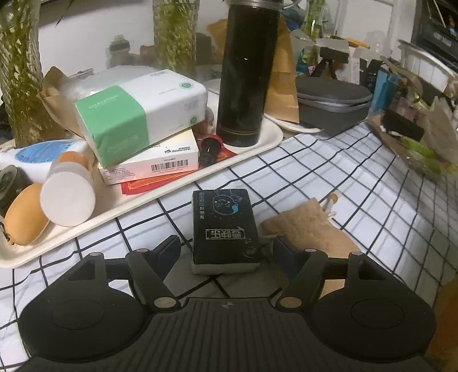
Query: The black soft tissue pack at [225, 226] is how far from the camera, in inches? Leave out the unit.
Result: 6.3
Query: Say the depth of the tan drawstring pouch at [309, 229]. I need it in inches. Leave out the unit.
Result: 7.0
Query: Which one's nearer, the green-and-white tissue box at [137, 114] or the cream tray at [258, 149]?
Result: green-and-white tissue box
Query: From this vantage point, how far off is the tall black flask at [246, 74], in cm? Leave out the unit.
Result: 22.5
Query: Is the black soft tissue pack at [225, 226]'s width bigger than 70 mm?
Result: no
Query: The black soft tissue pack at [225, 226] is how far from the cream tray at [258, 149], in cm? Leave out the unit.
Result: 14.0
